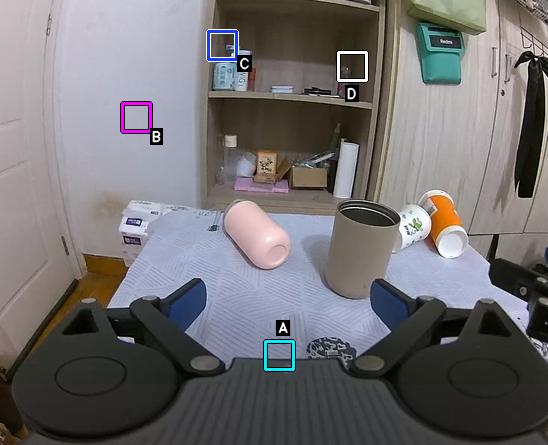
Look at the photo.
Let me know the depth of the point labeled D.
87.5 cm.

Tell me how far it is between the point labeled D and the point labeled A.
97.6 cm.

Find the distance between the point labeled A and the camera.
24.2 cm.

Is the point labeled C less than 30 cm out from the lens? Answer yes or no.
No.

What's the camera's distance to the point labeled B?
104.1 cm.

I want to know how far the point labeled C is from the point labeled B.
52.8 cm.

